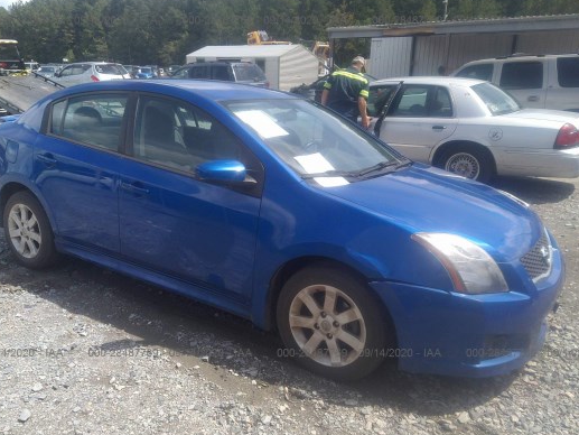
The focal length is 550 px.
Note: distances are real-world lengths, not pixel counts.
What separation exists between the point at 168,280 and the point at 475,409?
197 centimetres

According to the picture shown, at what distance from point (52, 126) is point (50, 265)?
3.65ft

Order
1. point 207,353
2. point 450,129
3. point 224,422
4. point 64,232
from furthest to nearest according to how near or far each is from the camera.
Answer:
point 450,129 → point 64,232 → point 207,353 → point 224,422

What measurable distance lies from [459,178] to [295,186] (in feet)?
4.72

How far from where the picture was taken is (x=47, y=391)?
2861 mm

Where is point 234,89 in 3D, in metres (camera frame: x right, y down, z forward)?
(-0.40, -0.93, 3.93)

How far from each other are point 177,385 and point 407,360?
123 centimetres

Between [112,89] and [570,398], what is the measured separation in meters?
3.52

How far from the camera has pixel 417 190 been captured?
3.29 meters

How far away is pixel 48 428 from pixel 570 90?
992 centimetres

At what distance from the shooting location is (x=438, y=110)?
7351 millimetres

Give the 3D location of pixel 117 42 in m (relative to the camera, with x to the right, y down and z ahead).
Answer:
(-25.19, -25.60, 78.71)

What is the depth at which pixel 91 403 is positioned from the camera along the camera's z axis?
9.12 ft

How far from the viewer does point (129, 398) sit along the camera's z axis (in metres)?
2.83

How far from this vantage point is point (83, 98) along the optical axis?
4127mm

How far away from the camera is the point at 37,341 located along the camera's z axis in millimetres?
3355

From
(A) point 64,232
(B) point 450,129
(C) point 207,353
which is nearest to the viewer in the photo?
(C) point 207,353

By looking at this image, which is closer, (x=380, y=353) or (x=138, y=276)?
(x=380, y=353)

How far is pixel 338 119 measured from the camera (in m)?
4.16

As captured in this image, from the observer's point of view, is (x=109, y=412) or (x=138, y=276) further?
(x=138, y=276)

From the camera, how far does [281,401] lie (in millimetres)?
2860

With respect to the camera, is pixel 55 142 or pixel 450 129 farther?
pixel 450 129

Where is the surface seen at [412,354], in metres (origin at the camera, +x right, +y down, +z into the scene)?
(0.62, 0.69, 2.79)
